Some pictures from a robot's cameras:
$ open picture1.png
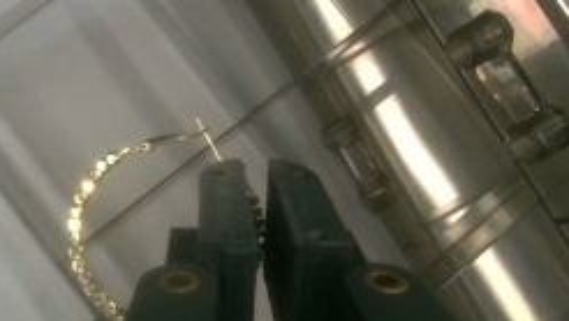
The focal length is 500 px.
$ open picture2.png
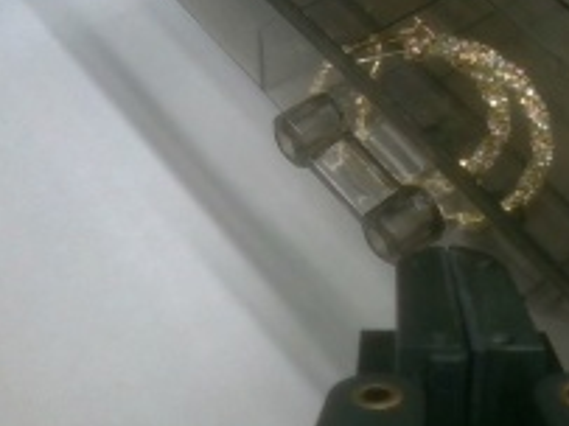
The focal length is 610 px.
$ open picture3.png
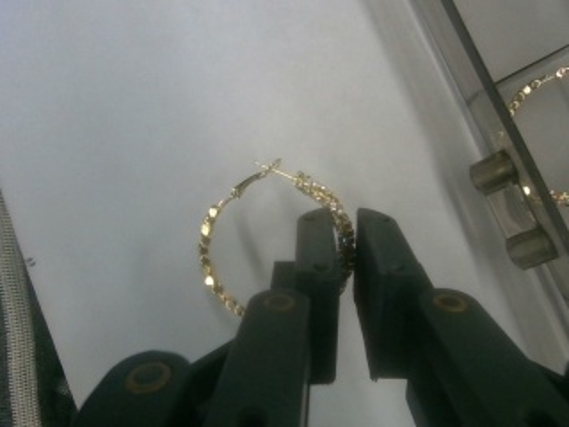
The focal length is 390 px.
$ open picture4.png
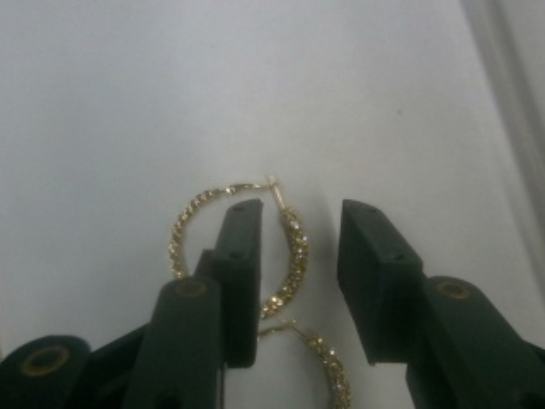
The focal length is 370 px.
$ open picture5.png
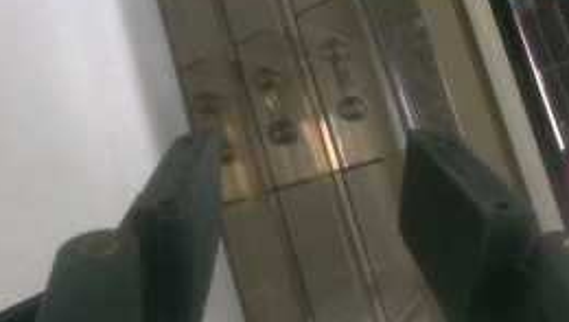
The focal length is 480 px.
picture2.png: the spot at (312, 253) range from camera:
161 millimetres.
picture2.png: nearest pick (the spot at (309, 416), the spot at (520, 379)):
The spot at (520, 379).
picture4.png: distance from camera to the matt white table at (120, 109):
122 millimetres.
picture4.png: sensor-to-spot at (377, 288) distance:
71 millimetres.
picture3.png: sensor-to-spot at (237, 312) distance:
129 millimetres.
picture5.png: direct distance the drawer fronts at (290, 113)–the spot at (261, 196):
42 millimetres.
